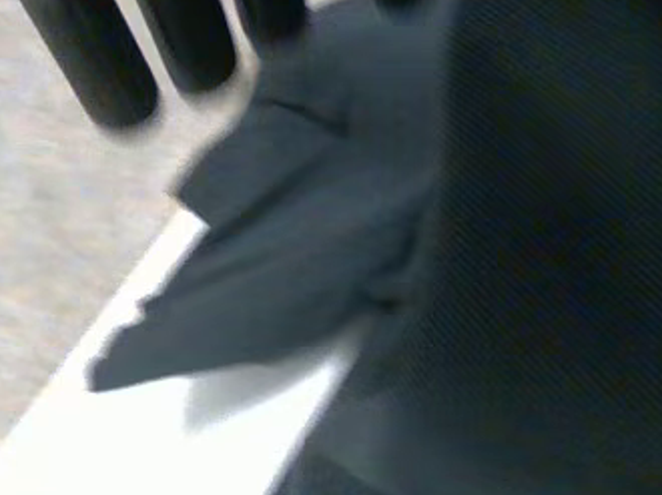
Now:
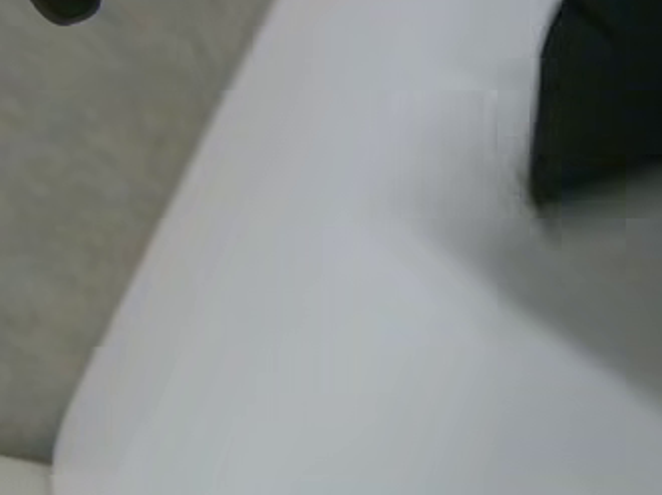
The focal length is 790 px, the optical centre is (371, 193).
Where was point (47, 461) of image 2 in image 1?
out of view
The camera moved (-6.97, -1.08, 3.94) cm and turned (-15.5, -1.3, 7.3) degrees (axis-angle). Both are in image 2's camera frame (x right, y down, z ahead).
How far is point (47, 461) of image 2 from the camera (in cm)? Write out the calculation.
Match in image 1: out of view, so can't triangulate
Depth ~ 65.6 cm
